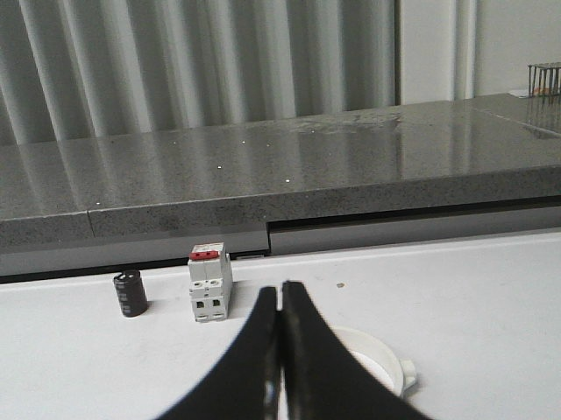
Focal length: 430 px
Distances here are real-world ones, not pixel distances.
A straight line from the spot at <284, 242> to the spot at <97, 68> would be twenty-eight inches long.
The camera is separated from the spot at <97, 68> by forty-one inches.
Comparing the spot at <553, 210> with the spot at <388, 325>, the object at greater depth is the spot at <553, 210>.
